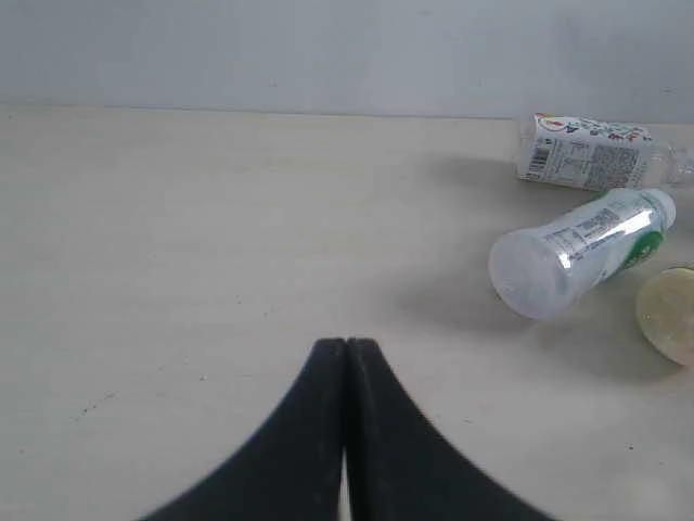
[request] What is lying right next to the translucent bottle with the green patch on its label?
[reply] A clear bottle with a white printed label and a barcode lies just behind it.
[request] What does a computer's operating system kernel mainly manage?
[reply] Hardware resources and running programs
[request] Measure the point seen at 591,152 to the spot at 361,261, straight line. (in cm)
[reply] 25.6
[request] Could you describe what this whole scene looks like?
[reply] A few plastic containers lie on their sides toward the right of a pale, lightly marked surface, with a plain light wall or panel behind. The left and middle of the surface are mostly bare. A dark, pointed gripper reaches in from the bottom edge.
